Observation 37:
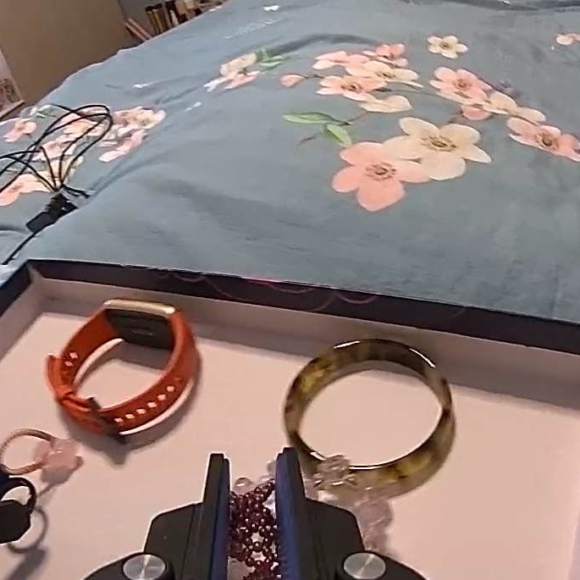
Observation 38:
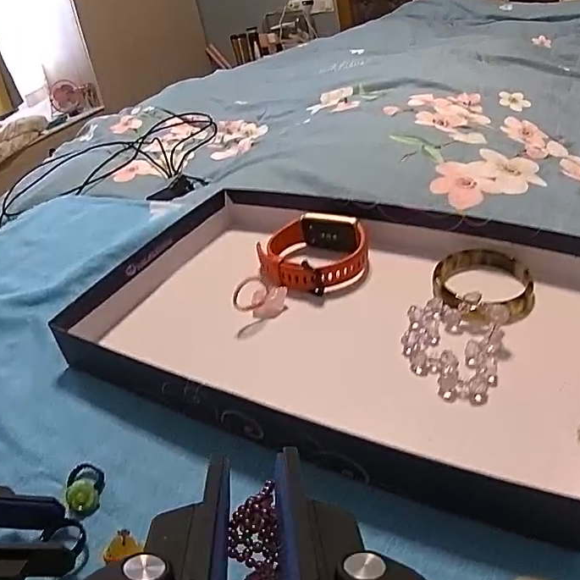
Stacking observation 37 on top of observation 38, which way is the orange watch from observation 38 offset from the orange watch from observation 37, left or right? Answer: right
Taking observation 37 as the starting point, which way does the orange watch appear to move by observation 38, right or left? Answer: right
